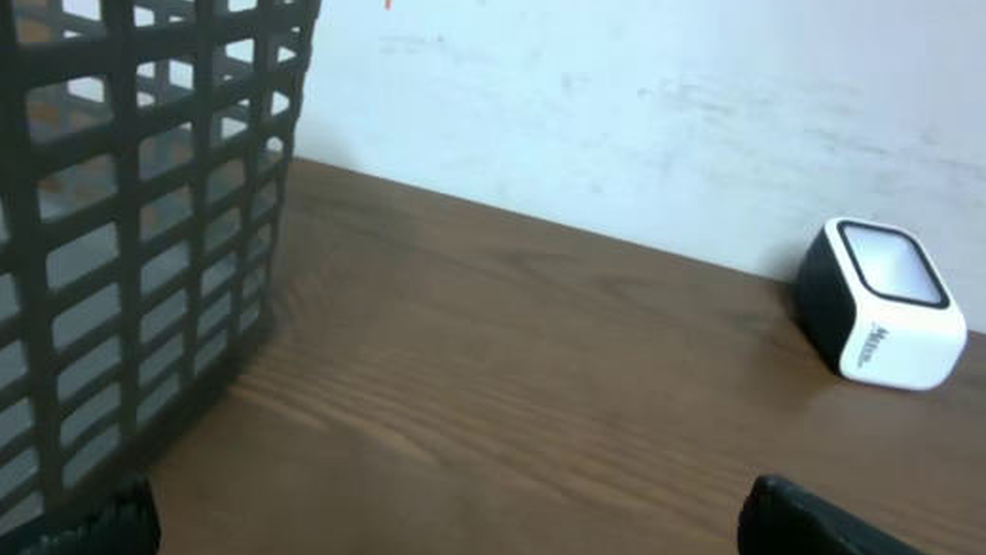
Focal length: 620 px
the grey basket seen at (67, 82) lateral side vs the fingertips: Left
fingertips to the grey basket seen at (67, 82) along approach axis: 3.9 in
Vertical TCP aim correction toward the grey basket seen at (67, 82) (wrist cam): Up
